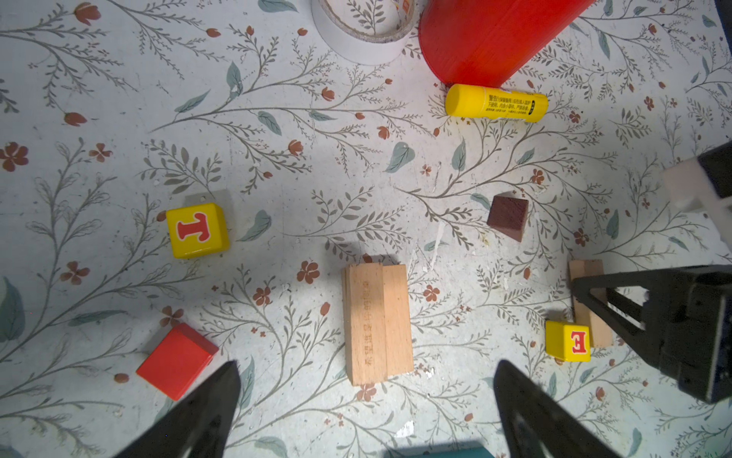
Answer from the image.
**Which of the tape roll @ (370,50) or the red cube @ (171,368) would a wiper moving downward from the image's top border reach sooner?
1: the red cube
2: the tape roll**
2

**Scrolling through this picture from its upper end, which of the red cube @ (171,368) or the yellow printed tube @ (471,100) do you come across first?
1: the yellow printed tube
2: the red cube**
1

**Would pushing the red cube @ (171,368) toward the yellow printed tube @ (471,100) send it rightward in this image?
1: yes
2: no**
1

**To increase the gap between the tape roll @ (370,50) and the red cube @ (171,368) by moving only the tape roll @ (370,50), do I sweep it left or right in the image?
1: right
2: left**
1

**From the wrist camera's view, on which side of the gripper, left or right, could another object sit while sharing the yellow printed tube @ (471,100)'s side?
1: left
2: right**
2

